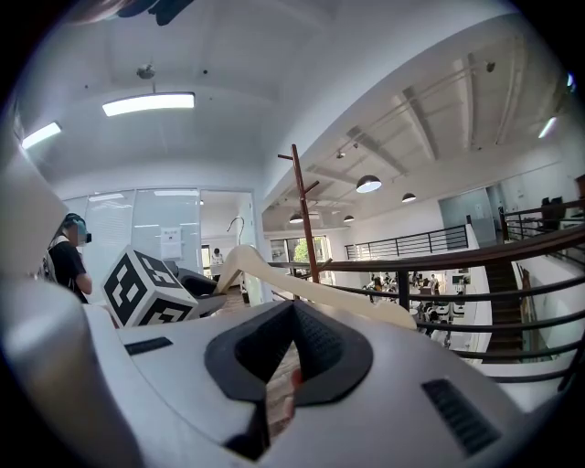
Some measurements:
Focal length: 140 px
- What's the distance from my viewpoint to the spot at <185, 259>? Tell me briefly.
- Somewhere near 1.82m.
- What's the distance from my viewpoint to the spot at <270, 146>? Tell me briefly.
- Somewhere near 2.35m.
- What's the distance from my viewpoint to the spot at <400, 276>? Tell me briefly.
- Somewhere near 0.72m.
- What's the distance from my viewpoint to the spot at <364, 255>? Tell me briefly.
- Somewhere near 6.96m.
